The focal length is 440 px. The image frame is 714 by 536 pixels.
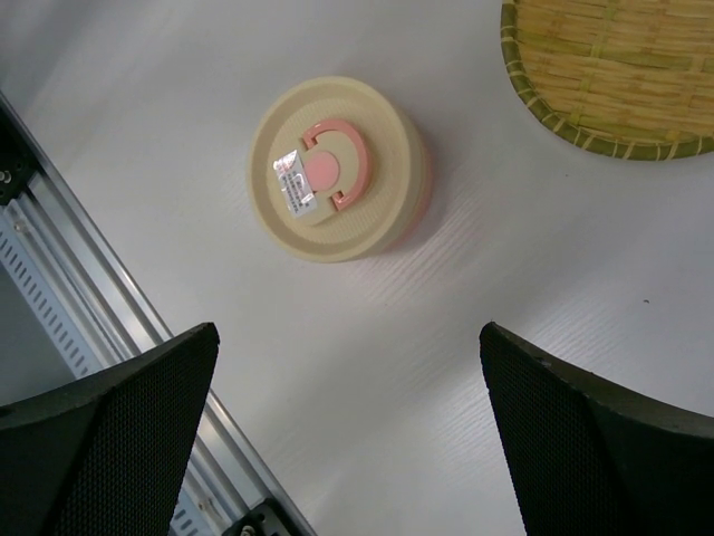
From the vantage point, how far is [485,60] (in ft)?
0.978

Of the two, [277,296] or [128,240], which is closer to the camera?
[277,296]

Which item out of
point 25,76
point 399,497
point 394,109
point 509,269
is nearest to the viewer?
point 394,109

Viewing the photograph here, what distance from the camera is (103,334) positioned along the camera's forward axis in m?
0.435

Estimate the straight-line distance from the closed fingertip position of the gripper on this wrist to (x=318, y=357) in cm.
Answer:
21.5

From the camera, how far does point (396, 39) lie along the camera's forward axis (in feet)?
1.045

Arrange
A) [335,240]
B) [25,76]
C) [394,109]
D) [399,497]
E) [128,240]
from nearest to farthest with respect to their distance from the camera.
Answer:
1. [394,109]
2. [335,240]
3. [399,497]
4. [128,240]
5. [25,76]

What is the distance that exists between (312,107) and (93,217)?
11.38 inches

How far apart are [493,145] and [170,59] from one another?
0.296 metres

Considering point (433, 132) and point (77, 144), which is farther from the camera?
point (77, 144)

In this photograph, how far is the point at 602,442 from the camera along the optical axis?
0.255 ft

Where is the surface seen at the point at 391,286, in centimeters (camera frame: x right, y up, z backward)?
(2.6, -1.1, -33.2)

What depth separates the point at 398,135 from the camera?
0.254 m

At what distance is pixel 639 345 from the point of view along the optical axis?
0.907 feet

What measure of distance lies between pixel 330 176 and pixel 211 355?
6.06 inches

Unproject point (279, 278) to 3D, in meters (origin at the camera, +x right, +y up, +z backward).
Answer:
(-0.064, -0.006, -0.364)

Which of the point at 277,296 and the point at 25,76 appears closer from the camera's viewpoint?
the point at 277,296

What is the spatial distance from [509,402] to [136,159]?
16.05 inches

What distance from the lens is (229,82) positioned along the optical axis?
370 mm

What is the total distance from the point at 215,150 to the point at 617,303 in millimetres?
332

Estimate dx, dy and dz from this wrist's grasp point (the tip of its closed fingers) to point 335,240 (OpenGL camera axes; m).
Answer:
(-0.010, 0.040, -0.130)

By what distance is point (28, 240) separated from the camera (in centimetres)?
46.5

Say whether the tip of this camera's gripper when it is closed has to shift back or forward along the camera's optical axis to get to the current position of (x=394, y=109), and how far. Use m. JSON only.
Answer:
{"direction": "forward", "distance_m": 0.104}

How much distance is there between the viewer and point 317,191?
0.896ft

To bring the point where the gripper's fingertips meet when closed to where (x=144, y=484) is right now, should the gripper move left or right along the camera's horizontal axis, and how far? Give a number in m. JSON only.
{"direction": "left", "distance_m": 0.045}

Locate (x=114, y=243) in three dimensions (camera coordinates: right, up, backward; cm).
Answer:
(-23.9, 2.7, -42.8)

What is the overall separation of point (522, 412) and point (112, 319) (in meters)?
0.429
